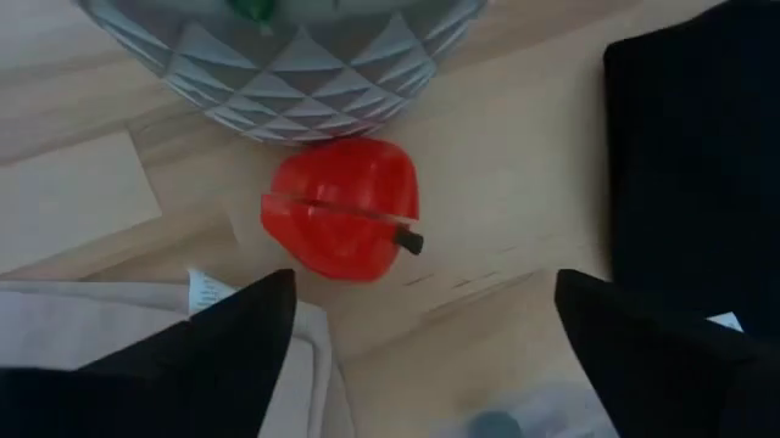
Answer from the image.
I'm trying to aim at the patterned white pot @ (299,83) — tell me the sideways and up/down shift. Measure in meters. Round it.
=> left: 0.03 / up: 0.05
I'm trying to aim at the small white tag @ (210,291) — tell me the sideways and up/down shift. Measure in meters. Round it.
=> left: 0.09 / down: 0.03
How far must the jaws travel forward to reach the level of the small white tag @ (210,291) (meters)? Round it.
=> 0.05
